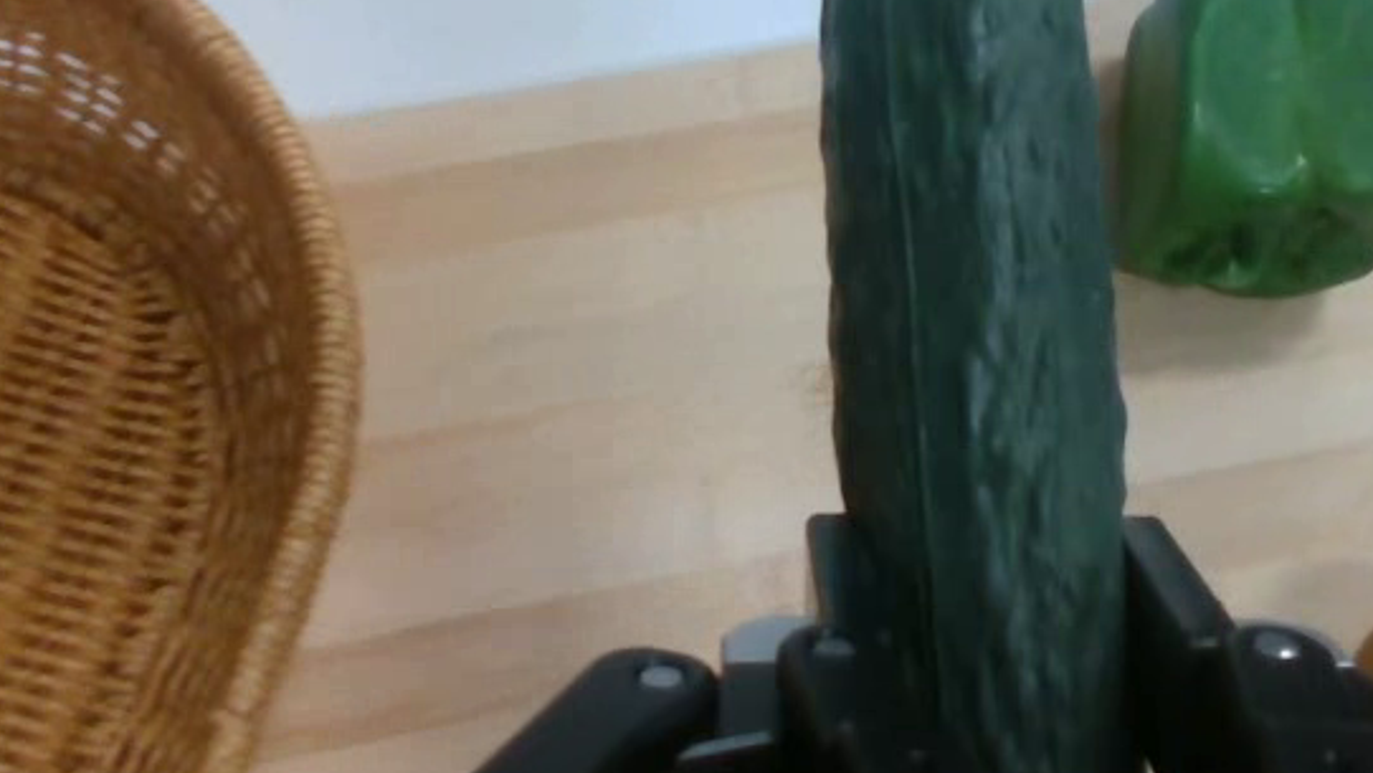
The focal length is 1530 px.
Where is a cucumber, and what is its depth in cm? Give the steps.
Position in the image: (974, 351)
Endpoints: (831, 289), (1110, 274)
Size in pixels = sqrt((1110 - 831)^2 + (289 - 274)^2) = 279 px
Real size ≈ 3.0 cm
Depth = focal length * real size / size in pixels = 1530 * 3.0 / 279 = 16.5 cm
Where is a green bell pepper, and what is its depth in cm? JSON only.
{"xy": [1272, 122], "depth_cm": 36.0}
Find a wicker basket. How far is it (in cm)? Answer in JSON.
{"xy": [140, 323], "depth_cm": 38.3}
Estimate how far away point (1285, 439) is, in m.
0.40
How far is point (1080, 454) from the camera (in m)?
0.16
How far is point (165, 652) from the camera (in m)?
0.36
